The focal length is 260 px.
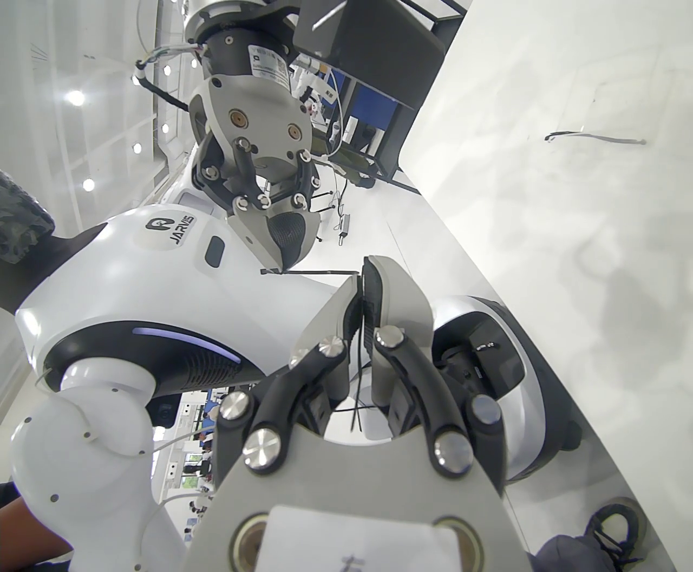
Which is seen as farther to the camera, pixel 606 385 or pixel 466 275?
pixel 466 275

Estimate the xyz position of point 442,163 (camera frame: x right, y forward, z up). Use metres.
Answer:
(0.185, 0.567, 0.241)

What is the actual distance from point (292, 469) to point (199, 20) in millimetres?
229

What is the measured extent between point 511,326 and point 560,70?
2.015 ft

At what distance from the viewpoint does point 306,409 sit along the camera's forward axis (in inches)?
2.89

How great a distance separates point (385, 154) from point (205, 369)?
1.404 metres

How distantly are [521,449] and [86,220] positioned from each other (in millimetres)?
5505

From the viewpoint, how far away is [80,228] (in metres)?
3.452

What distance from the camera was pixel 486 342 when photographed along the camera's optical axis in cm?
80.2

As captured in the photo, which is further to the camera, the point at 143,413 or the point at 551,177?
the point at 551,177

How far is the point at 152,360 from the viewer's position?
301 millimetres

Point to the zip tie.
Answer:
(325, 272)

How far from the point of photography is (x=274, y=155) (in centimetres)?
16.4

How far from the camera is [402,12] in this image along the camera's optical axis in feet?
0.318

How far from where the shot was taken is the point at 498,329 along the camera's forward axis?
0.773 metres

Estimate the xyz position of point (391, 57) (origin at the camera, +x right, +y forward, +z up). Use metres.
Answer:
(0.014, 0.107, 0.092)

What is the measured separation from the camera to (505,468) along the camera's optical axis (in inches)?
2.33

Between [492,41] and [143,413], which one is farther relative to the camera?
[492,41]
